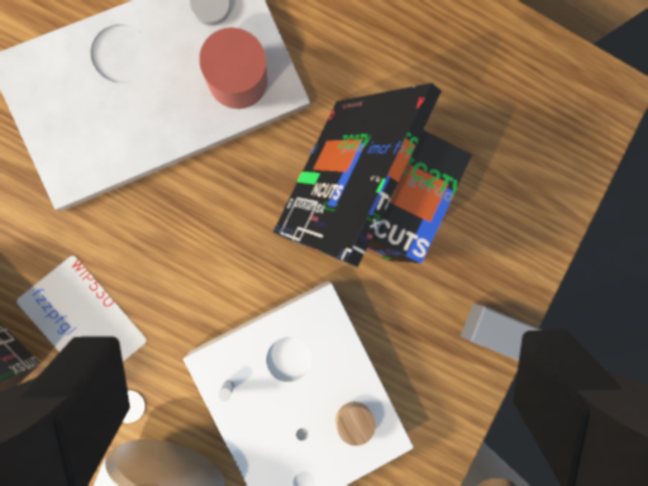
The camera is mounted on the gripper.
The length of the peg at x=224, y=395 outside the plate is 0.023 meters.
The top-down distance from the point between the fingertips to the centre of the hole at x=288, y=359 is 0.053 meters.
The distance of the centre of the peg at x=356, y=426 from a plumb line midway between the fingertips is 0.108 meters.
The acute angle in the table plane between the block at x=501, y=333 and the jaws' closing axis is 23°.
